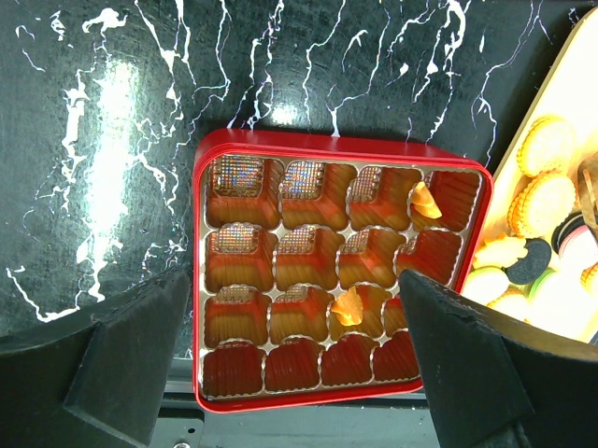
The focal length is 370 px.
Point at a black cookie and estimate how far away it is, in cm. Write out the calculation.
Location: (530, 266)
Edge pixels: (514, 283), (546, 241)
Size in pixels = √((546 − 514)² + (283 − 241)²) = 53 px
Physical size ≈ 4.5 cm
Distance = focal length × physical size ÷ size in pixels = 370 × 4.5 ÷ 53 = 31.4 cm
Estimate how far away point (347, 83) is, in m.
0.239
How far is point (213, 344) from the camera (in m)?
0.240
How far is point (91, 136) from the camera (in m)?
0.217
